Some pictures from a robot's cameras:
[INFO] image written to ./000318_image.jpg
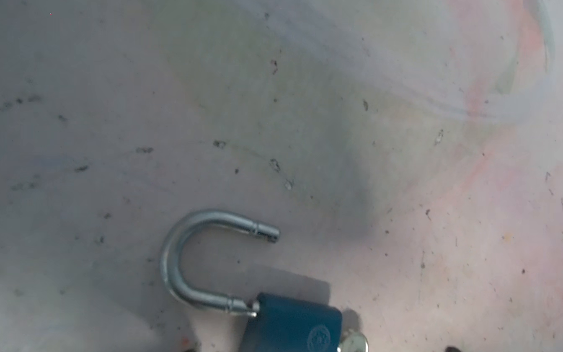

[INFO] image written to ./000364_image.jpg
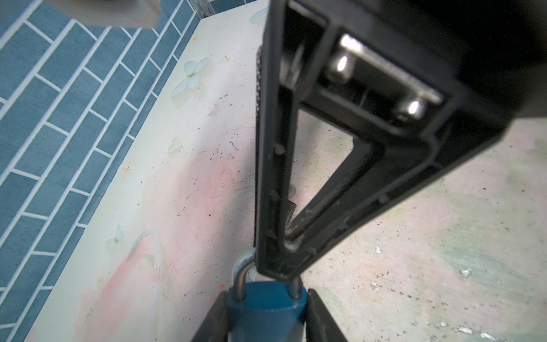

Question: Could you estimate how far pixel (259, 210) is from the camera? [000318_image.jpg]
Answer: 4 inches

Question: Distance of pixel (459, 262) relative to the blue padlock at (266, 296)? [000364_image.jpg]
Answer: 7 inches

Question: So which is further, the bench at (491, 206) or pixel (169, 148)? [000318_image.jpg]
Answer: the bench at (491, 206)

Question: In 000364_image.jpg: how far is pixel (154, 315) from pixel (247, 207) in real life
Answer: 7 inches

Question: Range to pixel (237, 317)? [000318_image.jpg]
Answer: 4 inches

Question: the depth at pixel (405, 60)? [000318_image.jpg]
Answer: 5 inches

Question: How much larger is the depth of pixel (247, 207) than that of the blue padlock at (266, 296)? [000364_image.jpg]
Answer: 7 inches

